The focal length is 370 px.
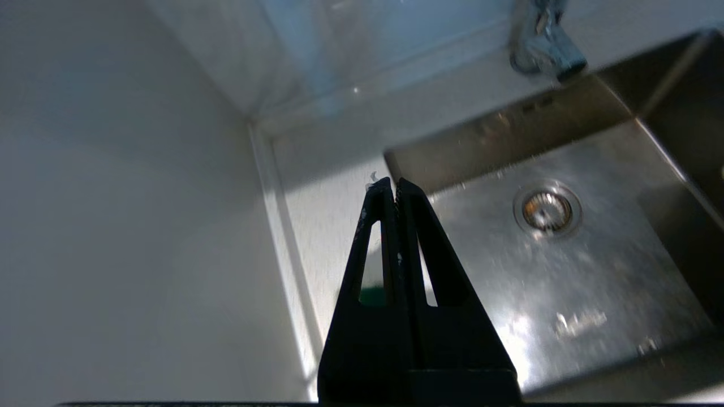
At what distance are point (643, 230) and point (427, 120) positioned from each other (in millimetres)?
374

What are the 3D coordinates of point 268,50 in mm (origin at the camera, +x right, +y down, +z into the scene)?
(-138, -234, 540)

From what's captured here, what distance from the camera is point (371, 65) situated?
61.1cm

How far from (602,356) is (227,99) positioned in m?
0.67

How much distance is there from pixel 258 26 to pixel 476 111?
0.36 m

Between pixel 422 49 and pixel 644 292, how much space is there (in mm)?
502

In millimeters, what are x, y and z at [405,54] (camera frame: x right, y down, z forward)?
(72, -258, 613)

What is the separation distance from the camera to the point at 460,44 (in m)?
0.63

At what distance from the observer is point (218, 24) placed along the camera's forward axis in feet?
1.60

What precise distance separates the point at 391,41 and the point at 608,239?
1.500 ft

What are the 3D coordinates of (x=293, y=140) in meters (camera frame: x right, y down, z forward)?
(-0.123, -0.122, 0.659)

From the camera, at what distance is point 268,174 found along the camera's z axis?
625 mm

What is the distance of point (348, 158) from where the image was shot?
614 mm

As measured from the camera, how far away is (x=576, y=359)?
0.51m

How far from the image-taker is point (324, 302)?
1.644ft

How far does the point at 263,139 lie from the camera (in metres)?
0.66

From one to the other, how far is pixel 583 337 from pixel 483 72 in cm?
44.9

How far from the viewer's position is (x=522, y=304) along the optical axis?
0.54m
